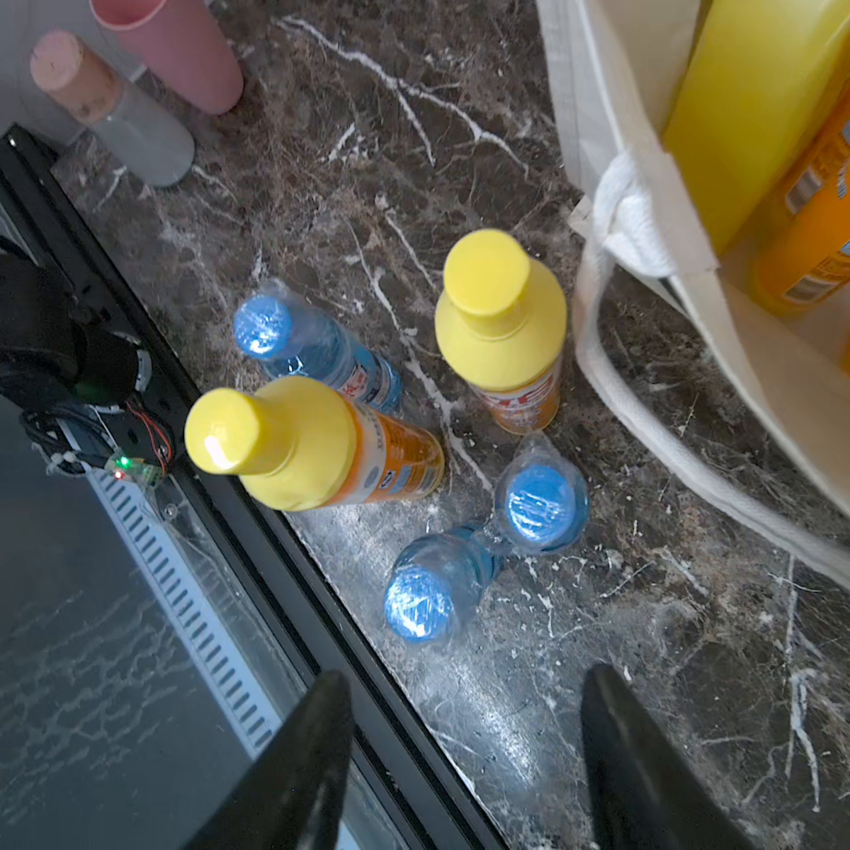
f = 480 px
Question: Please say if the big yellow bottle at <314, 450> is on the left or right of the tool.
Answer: left

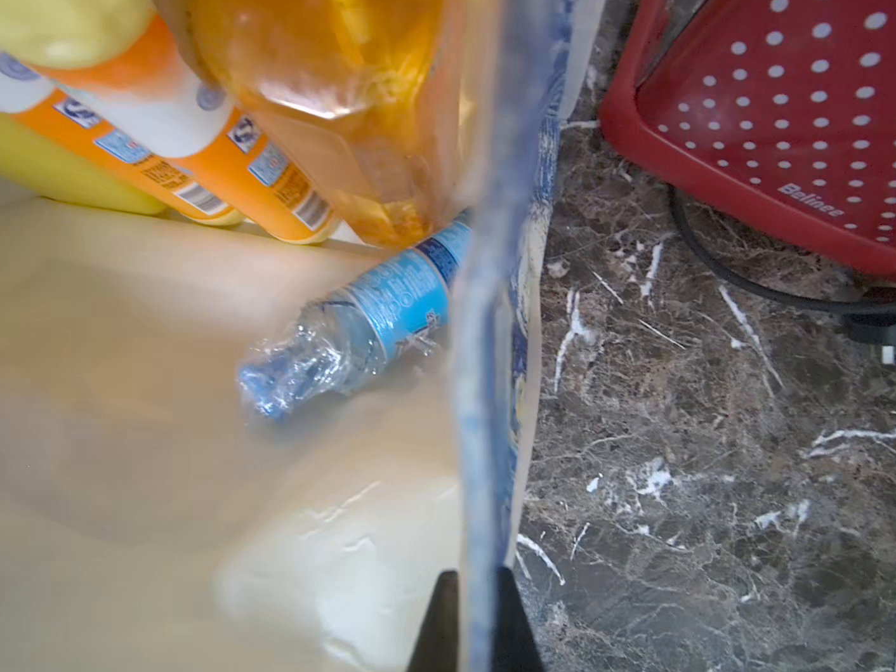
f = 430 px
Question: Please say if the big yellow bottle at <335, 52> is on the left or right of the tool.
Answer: left

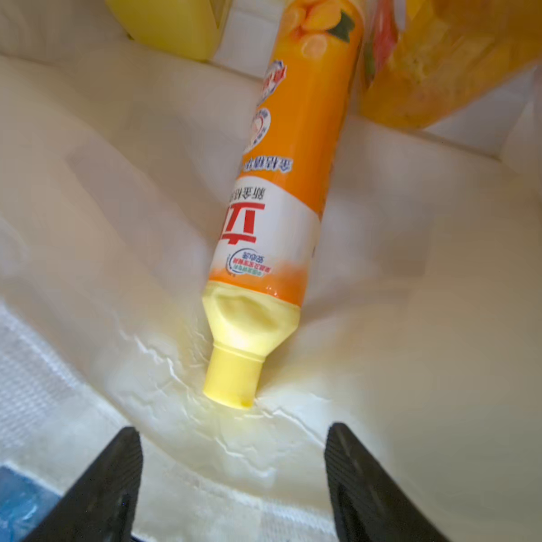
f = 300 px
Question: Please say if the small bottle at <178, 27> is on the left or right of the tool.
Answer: left

